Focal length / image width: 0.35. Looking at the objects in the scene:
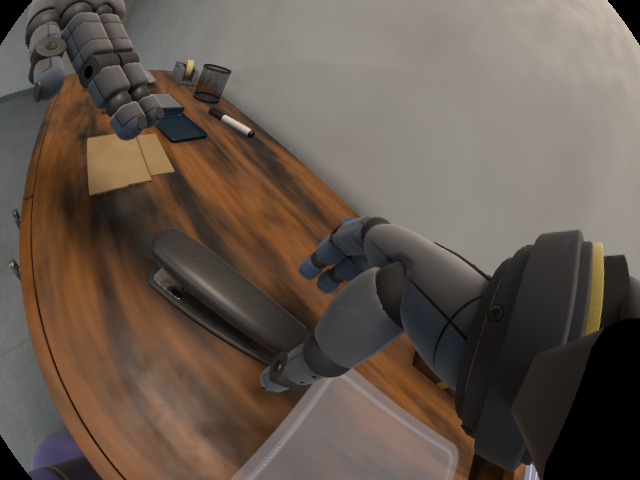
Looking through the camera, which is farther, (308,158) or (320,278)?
(308,158)

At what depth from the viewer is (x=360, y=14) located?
293 millimetres

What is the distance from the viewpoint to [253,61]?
46.4 cm

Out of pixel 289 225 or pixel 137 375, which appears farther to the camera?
pixel 289 225

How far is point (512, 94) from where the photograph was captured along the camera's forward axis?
22.0 centimetres

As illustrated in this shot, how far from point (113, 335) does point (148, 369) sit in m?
0.04

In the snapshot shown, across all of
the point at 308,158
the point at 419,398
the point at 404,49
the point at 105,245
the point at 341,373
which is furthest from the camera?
the point at 308,158

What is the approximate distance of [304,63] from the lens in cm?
39.9

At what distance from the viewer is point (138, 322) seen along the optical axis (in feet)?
0.43

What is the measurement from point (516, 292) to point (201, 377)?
193 mm

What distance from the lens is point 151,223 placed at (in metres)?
0.20

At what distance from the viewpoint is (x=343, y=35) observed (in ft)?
1.09

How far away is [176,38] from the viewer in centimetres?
62.5

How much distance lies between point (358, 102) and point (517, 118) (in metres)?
0.30

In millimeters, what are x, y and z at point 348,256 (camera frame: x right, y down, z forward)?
(21, 12, 162)

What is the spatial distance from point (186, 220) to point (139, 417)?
0.669 ft

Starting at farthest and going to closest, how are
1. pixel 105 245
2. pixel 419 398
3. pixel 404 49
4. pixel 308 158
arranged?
pixel 308 158 > pixel 404 49 > pixel 419 398 > pixel 105 245

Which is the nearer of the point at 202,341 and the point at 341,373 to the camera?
the point at 341,373

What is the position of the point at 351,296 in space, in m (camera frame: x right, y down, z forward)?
(0.011, 0.019, 0.074)

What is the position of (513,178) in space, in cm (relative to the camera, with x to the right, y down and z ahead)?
(32.4, -10.3, 27.0)

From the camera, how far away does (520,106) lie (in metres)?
0.22

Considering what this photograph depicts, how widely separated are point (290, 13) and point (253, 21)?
14.7 cm
